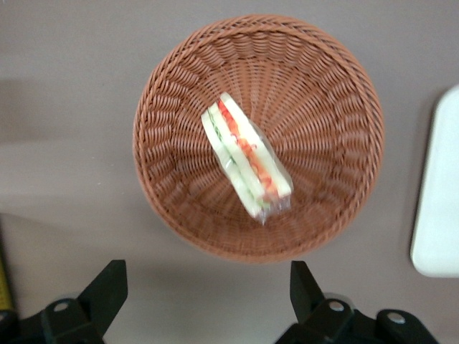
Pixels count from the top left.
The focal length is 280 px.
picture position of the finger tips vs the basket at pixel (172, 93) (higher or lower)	Lower.
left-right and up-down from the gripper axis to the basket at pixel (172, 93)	Left: 2.3in / up: 4.8in.
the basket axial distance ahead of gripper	7.6in.
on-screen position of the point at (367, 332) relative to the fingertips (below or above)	Below.
